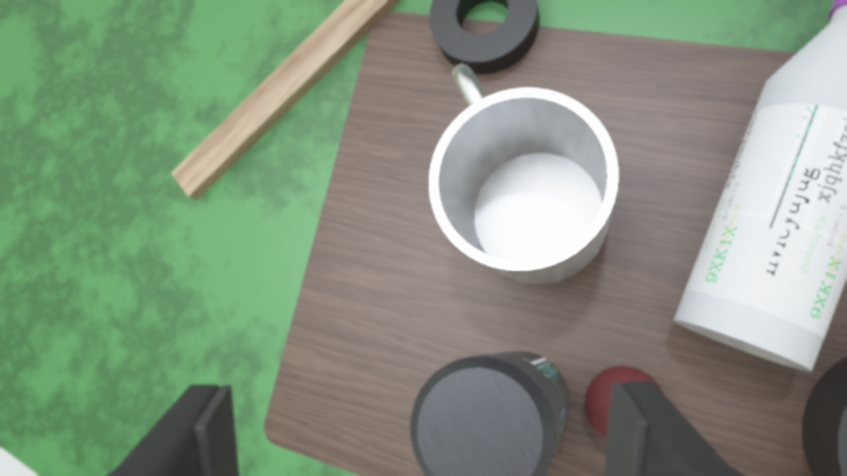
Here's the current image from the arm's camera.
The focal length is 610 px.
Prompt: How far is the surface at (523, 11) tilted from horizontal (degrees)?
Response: Around 0 degrees.

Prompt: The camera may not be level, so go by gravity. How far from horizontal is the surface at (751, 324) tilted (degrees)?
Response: Around 7 degrees.

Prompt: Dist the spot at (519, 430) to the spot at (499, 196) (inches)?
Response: Around 6.9 in.

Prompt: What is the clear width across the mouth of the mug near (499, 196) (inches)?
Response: Around 3.0 in.

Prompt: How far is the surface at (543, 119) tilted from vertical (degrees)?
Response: Around 1 degree.

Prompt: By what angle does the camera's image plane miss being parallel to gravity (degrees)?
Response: Around 72 degrees.

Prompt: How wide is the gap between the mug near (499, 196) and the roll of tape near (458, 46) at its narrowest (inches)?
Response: Around 1.0 in.

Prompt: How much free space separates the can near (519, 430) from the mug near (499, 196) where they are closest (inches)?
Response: Around 1.5 in.

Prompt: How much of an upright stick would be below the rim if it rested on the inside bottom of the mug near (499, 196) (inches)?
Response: Around 3.3 in.

